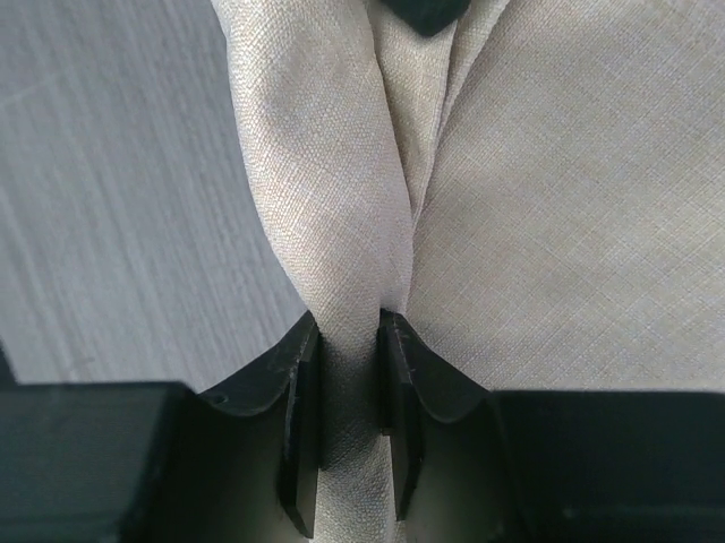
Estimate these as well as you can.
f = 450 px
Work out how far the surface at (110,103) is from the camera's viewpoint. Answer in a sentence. Looking through the camera, the surface at (110,103) is about 156 mm away.
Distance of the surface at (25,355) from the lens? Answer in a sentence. The camera's distance to the surface at (25,355) comes out to 186 mm.
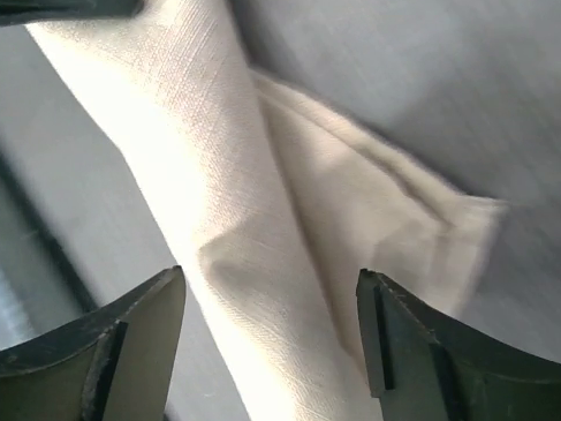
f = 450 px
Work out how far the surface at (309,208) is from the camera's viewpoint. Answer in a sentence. Looking through the camera, the surface at (309,208) is about 170 mm away.
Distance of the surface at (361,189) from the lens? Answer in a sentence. The camera's distance to the surface at (361,189) comes out to 154 mm.
